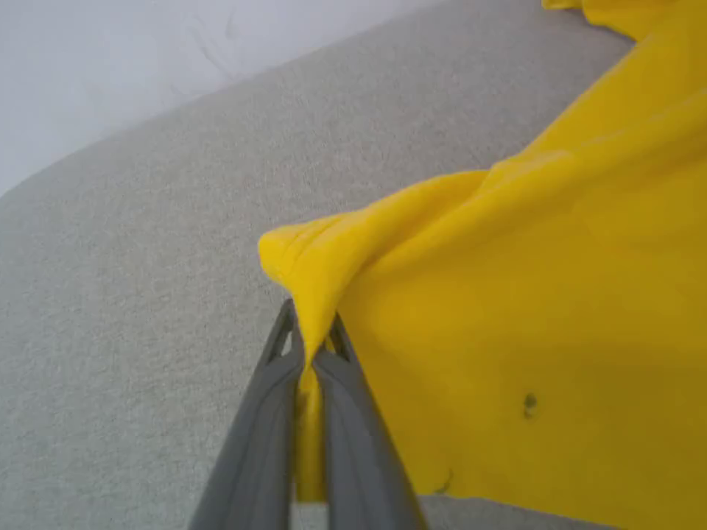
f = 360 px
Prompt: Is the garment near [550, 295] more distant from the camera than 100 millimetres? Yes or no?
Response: yes

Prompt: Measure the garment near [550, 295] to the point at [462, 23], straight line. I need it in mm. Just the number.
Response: 238

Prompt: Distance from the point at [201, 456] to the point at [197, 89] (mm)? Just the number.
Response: 431

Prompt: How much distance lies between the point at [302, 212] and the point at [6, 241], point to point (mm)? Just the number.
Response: 271

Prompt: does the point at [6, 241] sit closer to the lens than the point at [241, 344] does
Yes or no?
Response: no

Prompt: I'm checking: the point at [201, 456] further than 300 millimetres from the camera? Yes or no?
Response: no

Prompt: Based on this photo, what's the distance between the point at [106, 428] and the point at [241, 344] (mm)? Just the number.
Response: 79

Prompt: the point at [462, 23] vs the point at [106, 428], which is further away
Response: point at [462, 23]

